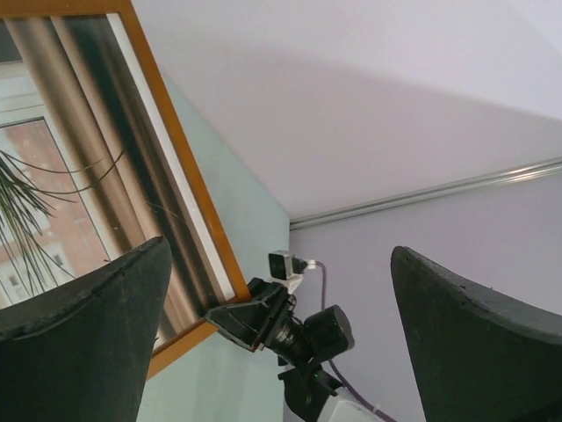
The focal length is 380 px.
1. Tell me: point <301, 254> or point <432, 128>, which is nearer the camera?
point <432, 128>
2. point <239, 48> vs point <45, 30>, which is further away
point <239, 48>
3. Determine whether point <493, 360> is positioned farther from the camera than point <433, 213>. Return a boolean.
false
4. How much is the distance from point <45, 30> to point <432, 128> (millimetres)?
approx. 770mm
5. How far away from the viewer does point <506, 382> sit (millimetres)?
approx. 73mm
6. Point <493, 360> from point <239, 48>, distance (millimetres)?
approx. 729mm
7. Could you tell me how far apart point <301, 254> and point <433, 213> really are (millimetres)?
approx. 405mm
